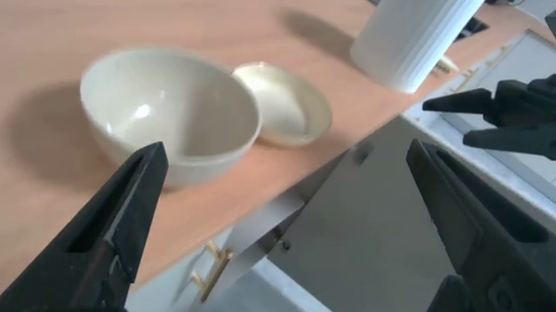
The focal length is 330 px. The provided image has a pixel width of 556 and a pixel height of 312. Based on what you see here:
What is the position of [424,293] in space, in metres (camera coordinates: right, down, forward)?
(0.329, 0.310, 0.734)

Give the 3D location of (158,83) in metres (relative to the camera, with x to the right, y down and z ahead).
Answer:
(-0.128, -0.077, 0.343)

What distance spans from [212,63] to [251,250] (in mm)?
710

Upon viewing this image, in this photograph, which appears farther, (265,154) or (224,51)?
(224,51)

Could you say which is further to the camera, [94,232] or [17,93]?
[17,93]

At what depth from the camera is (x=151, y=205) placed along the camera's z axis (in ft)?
0.367

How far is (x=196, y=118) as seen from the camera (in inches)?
13.93

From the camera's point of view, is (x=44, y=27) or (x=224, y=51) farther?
(x=224, y=51)

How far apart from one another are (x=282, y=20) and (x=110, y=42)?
427mm

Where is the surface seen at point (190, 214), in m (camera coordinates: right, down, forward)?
(-0.080, 0.052, 0.290)

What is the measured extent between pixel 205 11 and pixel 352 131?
0.374 metres

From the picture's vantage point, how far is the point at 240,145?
0.293m

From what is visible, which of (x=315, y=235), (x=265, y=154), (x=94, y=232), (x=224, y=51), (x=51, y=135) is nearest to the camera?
(x=94, y=232)

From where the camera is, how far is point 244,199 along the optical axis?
1.080ft

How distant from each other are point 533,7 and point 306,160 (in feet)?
8.187

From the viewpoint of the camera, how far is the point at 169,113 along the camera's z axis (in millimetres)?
350

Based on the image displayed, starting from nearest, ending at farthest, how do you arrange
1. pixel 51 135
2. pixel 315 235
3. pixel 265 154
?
pixel 51 135 → pixel 265 154 → pixel 315 235

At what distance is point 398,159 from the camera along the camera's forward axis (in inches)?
24.94

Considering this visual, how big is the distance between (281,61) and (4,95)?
0.411 meters

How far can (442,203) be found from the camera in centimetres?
10.5

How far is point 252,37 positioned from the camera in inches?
24.49

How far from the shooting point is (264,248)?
0.965 metres

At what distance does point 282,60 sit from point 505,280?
1.833 feet
